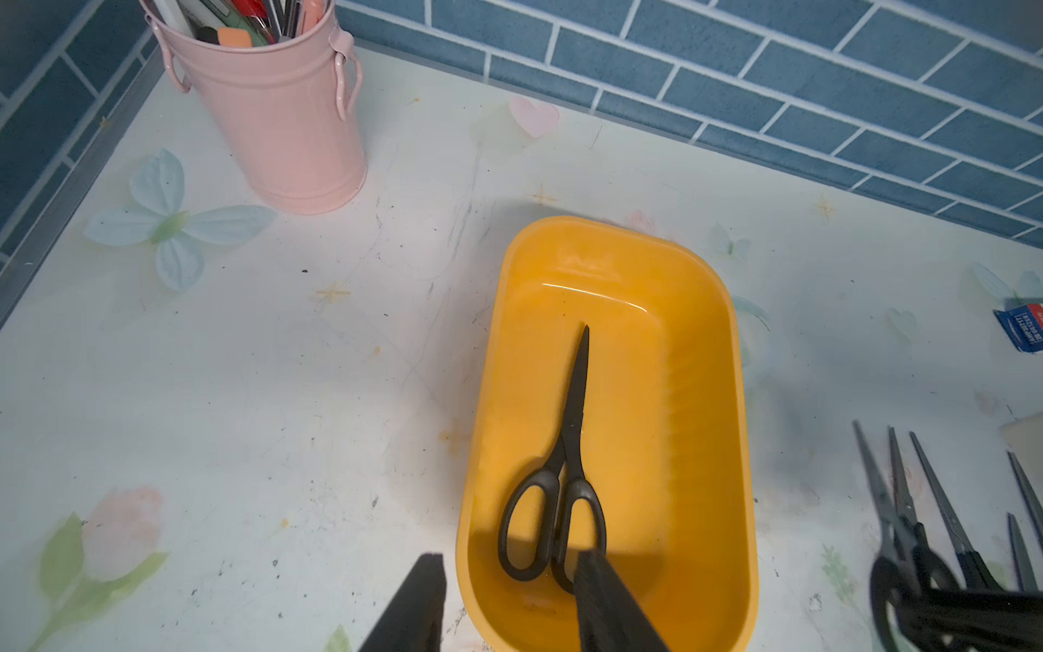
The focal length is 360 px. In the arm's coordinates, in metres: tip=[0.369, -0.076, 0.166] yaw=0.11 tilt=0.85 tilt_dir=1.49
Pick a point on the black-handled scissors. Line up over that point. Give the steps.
Black-handled scissors: pixel (552, 539)
Spot straight below the gripper: (472, 525)
Error right in the image ~ 0.059 m
Error up in the image ~ -0.012 m
Image right, in the arm's axes = (cos(yaw), sin(yaw)) = (cos(0.11), sin(0.11)) = (0.994, 0.110)
Image up, in the arm's axes = (-sin(yaw), cos(yaw)) = (-0.110, 0.994)
Move = error right * image right + error up * image up = 0.059 * (0.994, 0.110) + (-0.012) * (-0.110, 0.994) = (0.060, -0.005) m
New position = tip + move = (0.369, -0.076) + (0.060, -0.005) = (0.429, -0.081) m
Distance to move = sqrt(0.060**2 + (-0.005)**2) = 0.060 m
Already lined up (within 0.02 m)? 0.060 >= 0.02, so no
